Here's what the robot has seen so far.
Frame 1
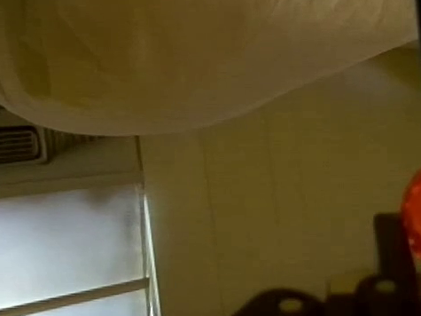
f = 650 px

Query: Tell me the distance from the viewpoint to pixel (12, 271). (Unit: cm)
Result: 127 cm
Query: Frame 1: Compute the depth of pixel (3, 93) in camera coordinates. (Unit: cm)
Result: 72 cm
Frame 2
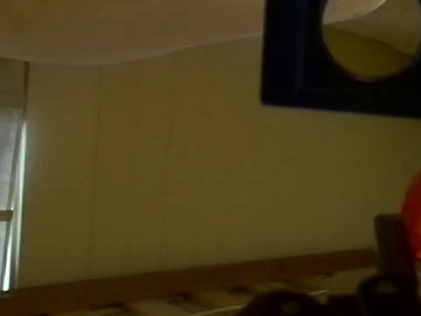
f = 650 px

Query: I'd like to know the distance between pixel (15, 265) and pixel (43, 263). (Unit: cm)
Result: 5 cm
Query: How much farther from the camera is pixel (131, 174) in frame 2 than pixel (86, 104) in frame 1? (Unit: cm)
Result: 90 cm
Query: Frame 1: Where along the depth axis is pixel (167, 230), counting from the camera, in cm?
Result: 141 cm
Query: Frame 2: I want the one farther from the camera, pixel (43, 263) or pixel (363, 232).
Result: Pixel (363, 232)
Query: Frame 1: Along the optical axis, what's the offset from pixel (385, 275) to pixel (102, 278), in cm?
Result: 122 cm
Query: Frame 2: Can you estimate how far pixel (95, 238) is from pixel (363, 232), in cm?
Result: 83 cm
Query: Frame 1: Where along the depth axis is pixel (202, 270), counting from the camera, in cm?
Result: 144 cm
